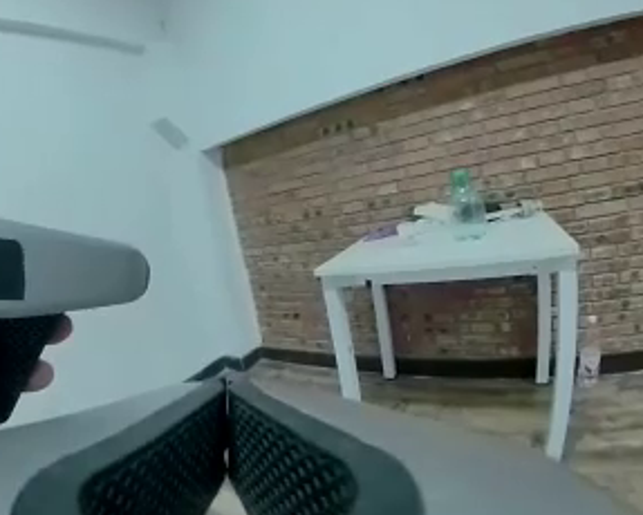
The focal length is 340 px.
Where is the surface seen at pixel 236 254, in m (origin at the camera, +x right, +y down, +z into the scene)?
(-0.520, -0.015, 2.053)

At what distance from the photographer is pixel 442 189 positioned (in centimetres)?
150.6

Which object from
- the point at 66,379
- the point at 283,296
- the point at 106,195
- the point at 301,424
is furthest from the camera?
the point at 283,296

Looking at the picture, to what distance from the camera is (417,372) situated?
1749mm

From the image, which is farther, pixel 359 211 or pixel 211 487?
pixel 359 211

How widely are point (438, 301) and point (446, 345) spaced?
0.23m

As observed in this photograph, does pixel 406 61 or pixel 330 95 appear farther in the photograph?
pixel 330 95

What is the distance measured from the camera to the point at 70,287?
3.58 inches

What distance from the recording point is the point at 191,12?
1582 mm

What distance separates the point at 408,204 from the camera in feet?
5.21

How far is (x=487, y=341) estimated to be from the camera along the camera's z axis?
1.58 metres

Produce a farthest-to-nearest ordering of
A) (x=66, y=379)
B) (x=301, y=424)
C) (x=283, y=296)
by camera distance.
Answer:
(x=283, y=296), (x=66, y=379), (x=301, y=424)

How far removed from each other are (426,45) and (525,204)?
2.386 ft

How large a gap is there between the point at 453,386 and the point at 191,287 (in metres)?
1.48

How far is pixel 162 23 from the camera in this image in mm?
1680

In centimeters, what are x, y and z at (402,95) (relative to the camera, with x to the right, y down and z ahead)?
(38.9, -71.6, 145.4)

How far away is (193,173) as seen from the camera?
1.85 meters

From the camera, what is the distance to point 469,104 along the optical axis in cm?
135.6

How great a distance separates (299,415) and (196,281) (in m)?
1.97

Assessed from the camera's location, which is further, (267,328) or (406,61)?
(267,328)

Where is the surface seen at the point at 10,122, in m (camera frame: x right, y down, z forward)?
(-1.290, -0.560, 0.961)

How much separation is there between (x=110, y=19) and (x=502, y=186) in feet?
7.11

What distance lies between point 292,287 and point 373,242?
666mm
